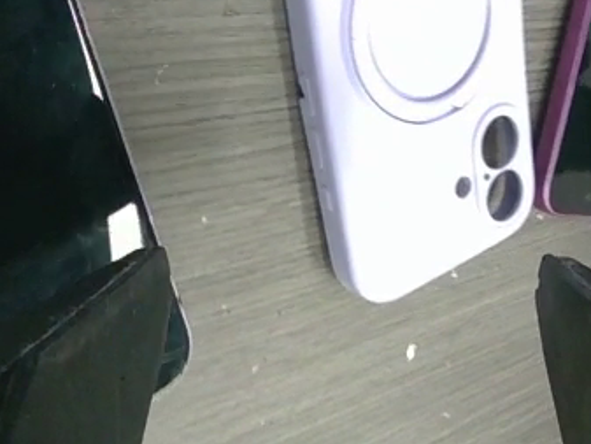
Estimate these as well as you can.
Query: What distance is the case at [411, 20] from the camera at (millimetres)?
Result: 193 mm
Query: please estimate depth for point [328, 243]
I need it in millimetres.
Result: 213 mm
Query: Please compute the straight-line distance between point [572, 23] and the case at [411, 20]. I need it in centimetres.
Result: 8 cm
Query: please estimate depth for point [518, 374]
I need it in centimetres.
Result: 29 cm
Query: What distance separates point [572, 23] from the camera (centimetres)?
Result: 24 cm
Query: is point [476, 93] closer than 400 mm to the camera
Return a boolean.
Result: true
